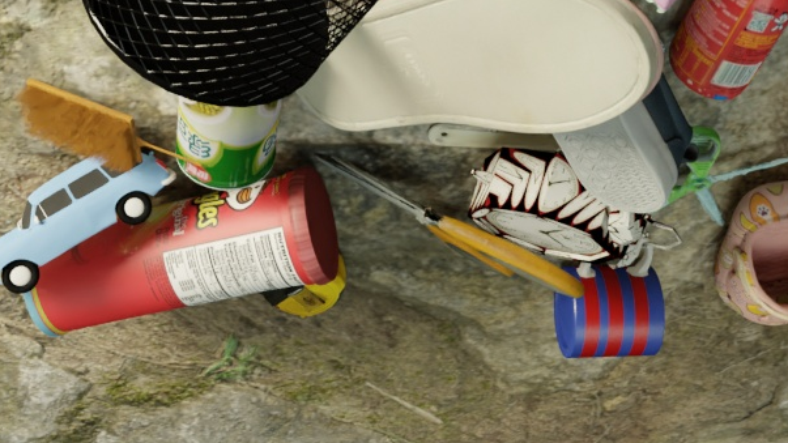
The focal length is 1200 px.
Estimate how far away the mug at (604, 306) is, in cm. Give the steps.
Edges: (554, 311), (665, 311)
Actual span across the line of sight ~ 9.3 cm
Apparent span = 665 - 554 = 111 px
Distance from the camera = focal length * actual span / apparent span = 1200 * 9.3 / 111 = 100.5 cm
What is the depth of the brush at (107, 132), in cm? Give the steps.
Edges: (24, 84), (177, 157)
Actual span across the line of sight ~ 11.2 cm
Apparent span = sqrt((177 - 24)**2 + (157 - 84)**2) = 170 px
Distance from the camera = focal length * actual span / apparent span = 1200 * 11.2 / 170 = 79.1 cm
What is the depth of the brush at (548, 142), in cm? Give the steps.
Edges: (426, 137), (720, 139)
Actual span across the line of sight ~ 21.9 cm
Apparent span = sqrt((720 - 426)**2 + (139 - 137)**2) = 294 px
Distance from the camera = focal length * actual span / apparent span = 1200 * 21.9 / 294 = 89.4 cm
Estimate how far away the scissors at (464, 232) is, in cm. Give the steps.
Edges: (315, 157), (583, 286)
Actual span across the line of sight ~ 22.3 cm
Apparent span = sqrt((583 - 315)**2 + (286 - 157)**2) = 297 px
Distance from the camera = focal length * actual span / apparent span = 1200 * 22.3 / 297 = 90.1 cm
